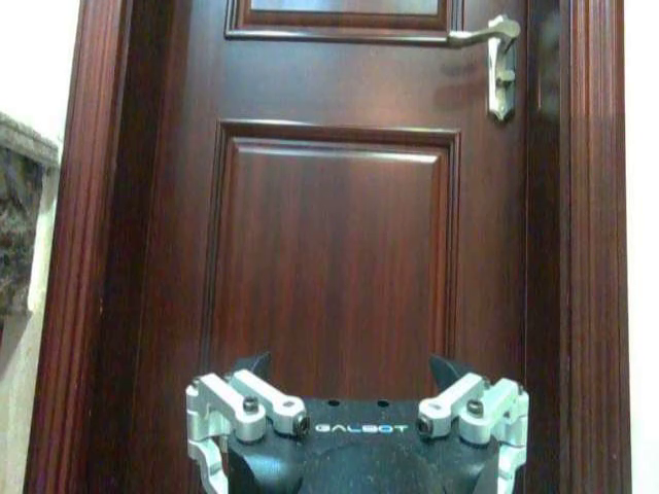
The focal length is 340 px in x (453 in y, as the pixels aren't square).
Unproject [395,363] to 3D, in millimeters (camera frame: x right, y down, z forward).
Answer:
(101, 144, 562)

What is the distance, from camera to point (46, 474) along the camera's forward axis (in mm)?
456

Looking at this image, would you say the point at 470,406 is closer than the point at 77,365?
Yes

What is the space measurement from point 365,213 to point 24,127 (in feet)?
1.65

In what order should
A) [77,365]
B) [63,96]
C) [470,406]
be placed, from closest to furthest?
1. [470,406]
2. [77,365]
3. [63,96]

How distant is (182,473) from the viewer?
0.56 m

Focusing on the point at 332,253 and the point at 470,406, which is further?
the point at 332,253

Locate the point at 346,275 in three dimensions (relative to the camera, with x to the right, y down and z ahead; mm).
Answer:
(18, 32, 579)

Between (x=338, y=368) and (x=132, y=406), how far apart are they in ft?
1.18

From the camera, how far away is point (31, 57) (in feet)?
1.72

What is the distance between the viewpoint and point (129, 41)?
1.741 ft

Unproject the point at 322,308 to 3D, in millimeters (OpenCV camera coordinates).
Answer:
(-23, 75, 576)

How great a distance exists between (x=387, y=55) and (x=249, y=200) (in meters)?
0.32

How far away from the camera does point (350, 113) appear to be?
1.985 feet

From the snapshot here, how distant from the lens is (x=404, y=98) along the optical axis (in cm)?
60.3

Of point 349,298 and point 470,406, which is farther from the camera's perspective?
point 349,298

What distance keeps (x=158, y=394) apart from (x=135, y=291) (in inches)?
5.50

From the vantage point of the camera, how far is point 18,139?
43.7 centimetres

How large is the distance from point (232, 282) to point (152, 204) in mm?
182

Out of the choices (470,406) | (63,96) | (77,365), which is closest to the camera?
(470,406)

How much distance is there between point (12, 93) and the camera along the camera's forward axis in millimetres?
516

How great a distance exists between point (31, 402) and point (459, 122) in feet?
2.50

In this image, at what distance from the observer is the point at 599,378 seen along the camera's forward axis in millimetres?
434
